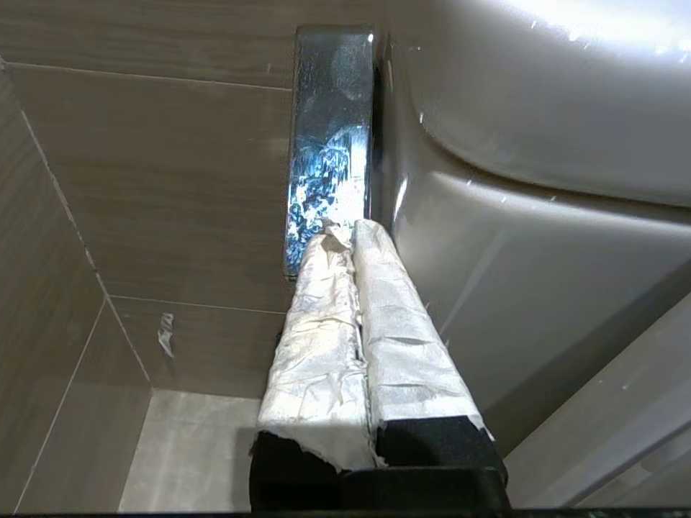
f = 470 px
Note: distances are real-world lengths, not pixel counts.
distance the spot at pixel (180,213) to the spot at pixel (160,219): 1.1 inches
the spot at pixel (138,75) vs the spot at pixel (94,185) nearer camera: the spot at pixel (138,75)
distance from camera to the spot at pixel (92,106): 15.2 inches
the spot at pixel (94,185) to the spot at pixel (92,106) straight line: 4.0 inches
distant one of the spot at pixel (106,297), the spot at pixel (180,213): the spot at pixel (106,297)
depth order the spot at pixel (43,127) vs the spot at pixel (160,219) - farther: the spot at pixel (160,219)
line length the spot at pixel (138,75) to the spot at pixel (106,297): 14.3 inches
